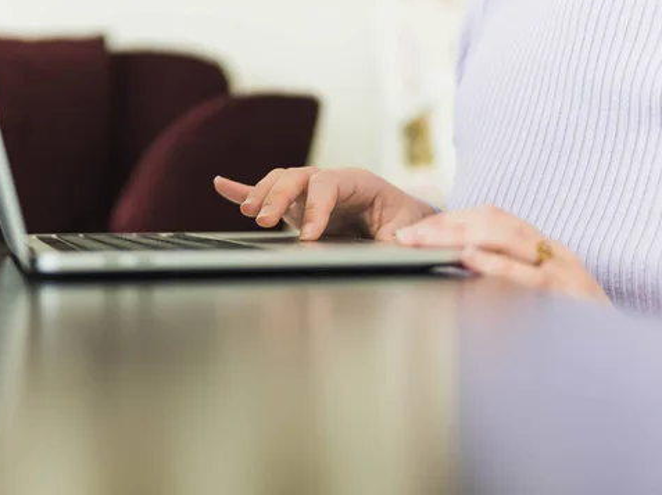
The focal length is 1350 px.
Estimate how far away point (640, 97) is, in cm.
82.7
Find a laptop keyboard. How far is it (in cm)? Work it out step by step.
Pixel: (138, 241)
Edge pixels: (38, 236), (257, 247)
Span in pixels = √((257 − 38)² + (247 − 236)²) = 219 px
Actual span ≈ 11.0 cm
Depth = focal length × actual span ÷ span in pixels = 1350 × 11.0 ÷ 219 = 67.8 cm
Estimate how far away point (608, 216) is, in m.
0.818
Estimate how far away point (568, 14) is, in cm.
90.1
